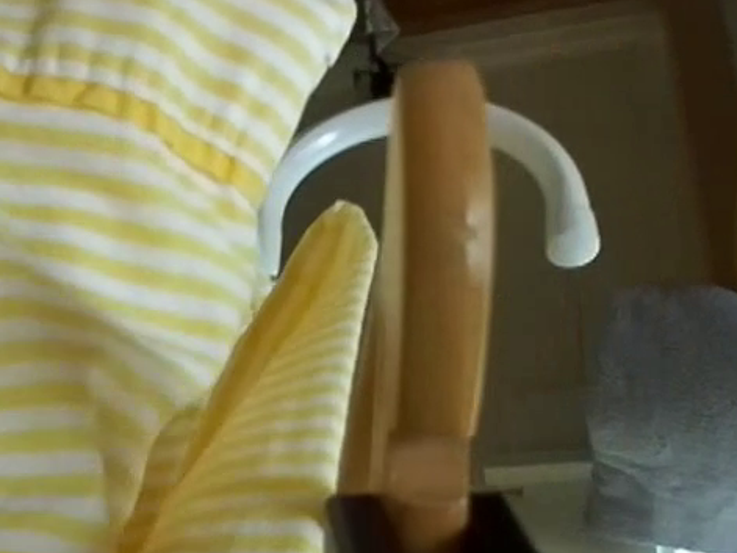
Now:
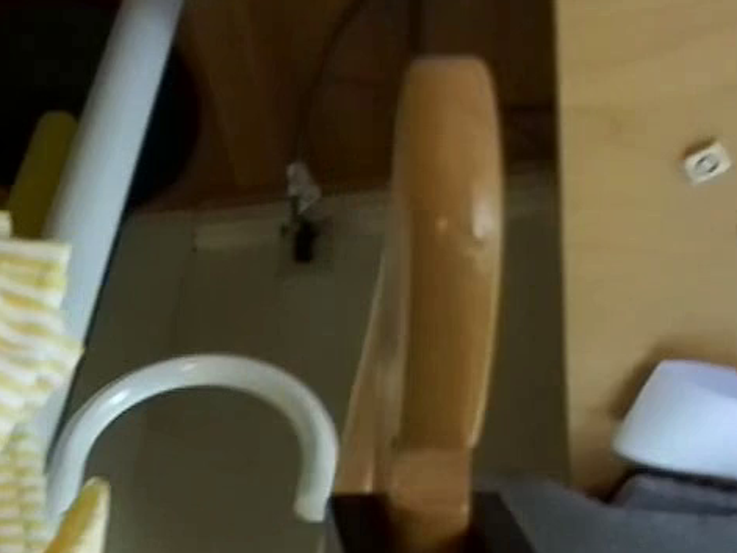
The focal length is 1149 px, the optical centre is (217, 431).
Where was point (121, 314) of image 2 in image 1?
hidden
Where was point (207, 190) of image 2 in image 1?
hidden
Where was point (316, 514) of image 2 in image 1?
[574, 268]
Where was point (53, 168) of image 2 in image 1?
hidden
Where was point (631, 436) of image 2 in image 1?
out of view
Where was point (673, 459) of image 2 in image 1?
out of view
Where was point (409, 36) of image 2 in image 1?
out of view
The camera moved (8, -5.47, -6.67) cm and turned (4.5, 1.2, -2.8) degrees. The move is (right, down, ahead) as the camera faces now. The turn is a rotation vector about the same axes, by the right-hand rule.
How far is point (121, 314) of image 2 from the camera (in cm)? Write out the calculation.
In image 1: hidden, so can't triangulate
Depth by eye ≈ 161.2 cm
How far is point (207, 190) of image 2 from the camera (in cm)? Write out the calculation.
In image 1: hidden, so can't triangulate
Depth by eye ≈ 165.3 cm
